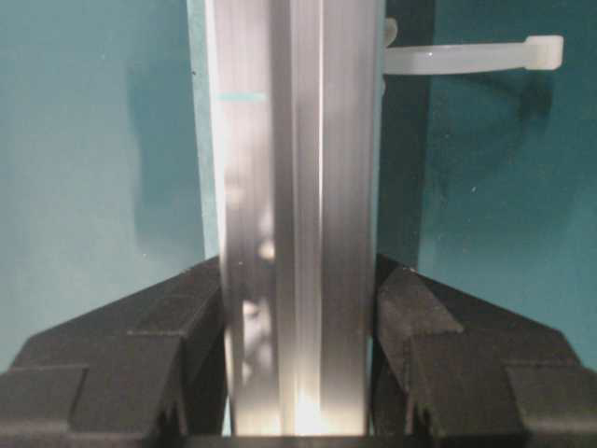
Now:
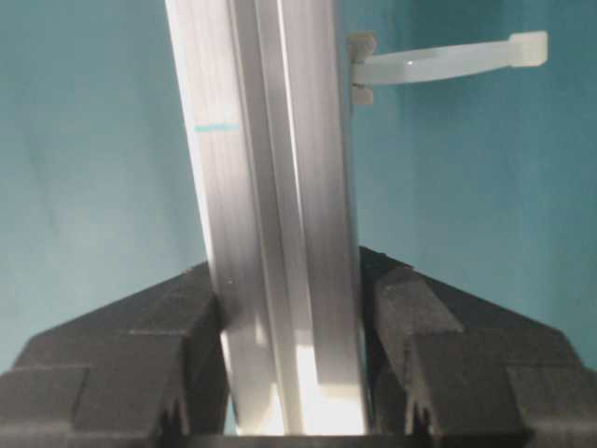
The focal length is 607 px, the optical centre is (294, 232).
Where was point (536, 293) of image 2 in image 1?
out of view
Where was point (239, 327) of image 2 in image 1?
moved
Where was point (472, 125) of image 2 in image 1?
[541, 298]
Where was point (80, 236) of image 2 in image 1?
out of view
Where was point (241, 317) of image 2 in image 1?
moved
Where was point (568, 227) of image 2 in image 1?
out of view
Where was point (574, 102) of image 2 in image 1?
out of view
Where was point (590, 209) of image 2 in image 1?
out of view
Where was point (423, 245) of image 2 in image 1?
out of view
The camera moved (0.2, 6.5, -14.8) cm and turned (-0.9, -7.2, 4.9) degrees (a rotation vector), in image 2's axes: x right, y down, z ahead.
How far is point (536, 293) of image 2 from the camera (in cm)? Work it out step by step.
Match in image 1: out of view, so can't triangulate
Depth ≈ 34.2 cm
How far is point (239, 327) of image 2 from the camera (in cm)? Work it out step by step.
Match in image 1: it moved, so can't triangulate
Depth ≈ 11.9 cm
